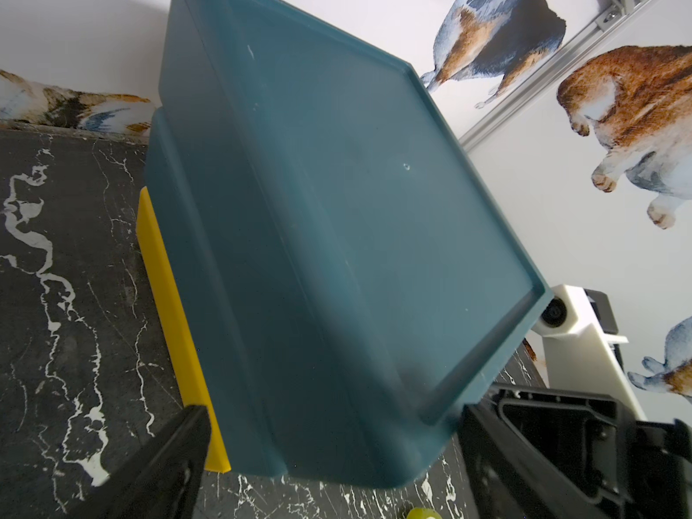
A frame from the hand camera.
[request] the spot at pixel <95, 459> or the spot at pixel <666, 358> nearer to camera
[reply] The spot at pixel <95, 459>
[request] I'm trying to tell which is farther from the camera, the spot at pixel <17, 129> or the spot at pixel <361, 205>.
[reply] The spot at pixel <17, 129>
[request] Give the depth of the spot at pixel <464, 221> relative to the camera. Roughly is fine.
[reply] 185 millimetres
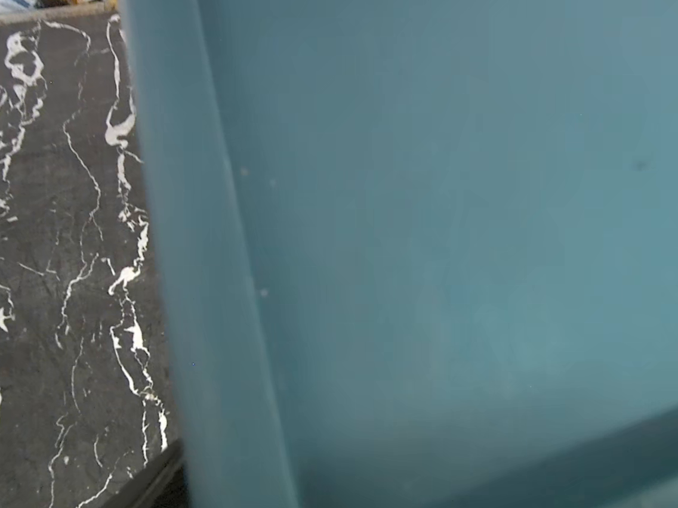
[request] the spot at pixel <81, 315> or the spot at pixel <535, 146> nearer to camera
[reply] The spot at pixel <535, 146>
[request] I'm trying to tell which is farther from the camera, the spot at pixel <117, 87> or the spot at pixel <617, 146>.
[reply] The spot at pixel <117, 87>
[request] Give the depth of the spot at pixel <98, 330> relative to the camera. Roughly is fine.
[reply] 279 millimetres
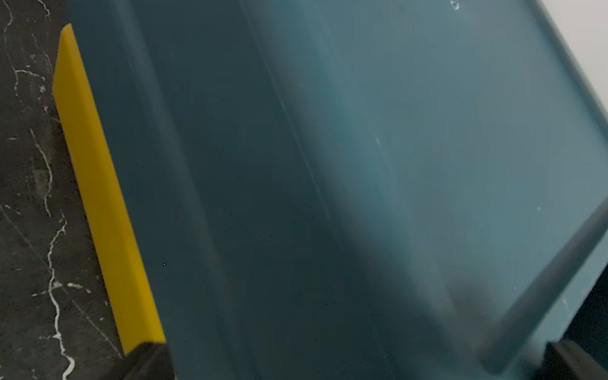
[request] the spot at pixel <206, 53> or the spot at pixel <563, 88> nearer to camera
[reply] The spot at pixel <206, 53>
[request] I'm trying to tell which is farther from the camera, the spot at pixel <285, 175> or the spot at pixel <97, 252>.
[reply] The spot at pixel <97, 252>
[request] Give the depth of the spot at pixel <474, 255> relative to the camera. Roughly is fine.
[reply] 107 millimetres
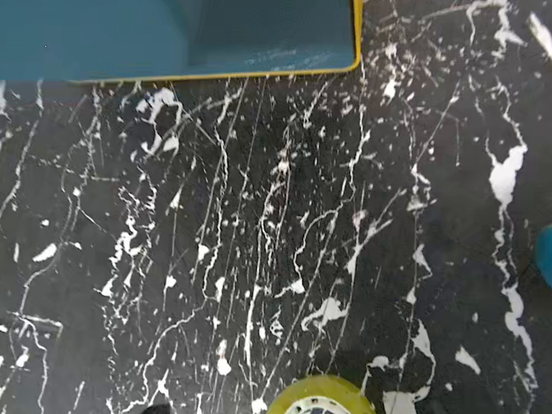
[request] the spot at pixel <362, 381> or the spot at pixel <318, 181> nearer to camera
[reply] The spot at pixel <362, 381>
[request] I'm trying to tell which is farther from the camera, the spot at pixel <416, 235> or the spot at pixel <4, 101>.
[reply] The spot at pixel <4, 101>
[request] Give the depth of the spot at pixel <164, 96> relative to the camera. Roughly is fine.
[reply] 235 millimetres
